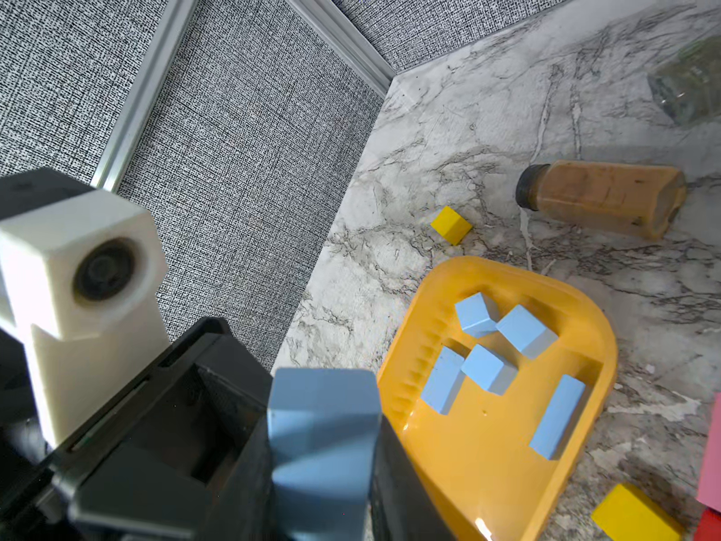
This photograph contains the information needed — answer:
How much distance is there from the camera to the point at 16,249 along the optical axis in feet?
0.193

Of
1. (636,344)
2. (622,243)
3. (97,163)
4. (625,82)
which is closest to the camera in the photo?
(636,344)

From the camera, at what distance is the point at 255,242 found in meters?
0.638

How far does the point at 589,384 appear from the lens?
273 millimetres

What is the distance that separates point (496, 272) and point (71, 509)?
30.6 centimetres

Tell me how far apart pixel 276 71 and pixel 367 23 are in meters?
0.208

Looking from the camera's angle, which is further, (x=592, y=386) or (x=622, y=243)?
(x=622, y=243)

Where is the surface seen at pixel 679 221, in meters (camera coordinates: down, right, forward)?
(-0.037, 0.251, 0.275)

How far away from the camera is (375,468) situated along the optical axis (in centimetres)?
8.3

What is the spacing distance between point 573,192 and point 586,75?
174 millimetres

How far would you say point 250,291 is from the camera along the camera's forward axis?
65.2cm

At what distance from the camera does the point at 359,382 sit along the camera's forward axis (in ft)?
0.280

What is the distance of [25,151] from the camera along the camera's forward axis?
0.400m

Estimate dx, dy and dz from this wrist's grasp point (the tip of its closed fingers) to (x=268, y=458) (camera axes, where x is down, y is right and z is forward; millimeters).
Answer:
(-2, -13, -17)

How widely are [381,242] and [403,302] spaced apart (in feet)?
0.395

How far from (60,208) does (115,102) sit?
1.854 ft

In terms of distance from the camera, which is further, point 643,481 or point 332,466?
point 643,481

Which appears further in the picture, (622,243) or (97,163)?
(97,163)

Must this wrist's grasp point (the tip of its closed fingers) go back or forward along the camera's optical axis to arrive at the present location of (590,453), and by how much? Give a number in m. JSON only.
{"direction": "forward", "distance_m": 0.166}

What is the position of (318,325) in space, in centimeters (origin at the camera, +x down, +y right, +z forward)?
(9.7, -8.5, 57.9)

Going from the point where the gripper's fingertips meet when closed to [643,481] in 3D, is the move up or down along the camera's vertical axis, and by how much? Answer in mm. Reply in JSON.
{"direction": "down", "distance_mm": 87}

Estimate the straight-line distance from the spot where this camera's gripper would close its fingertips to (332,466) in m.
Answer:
0.017

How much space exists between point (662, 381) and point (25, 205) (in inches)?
14.35

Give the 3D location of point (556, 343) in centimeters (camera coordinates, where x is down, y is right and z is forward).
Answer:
(6.0, 17.2, 29.7)

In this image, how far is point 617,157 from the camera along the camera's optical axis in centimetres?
32.3

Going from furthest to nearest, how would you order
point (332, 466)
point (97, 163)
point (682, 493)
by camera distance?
point (97, 163) → point (682, 493) → point (332, 466)

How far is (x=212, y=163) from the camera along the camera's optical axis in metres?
0.559
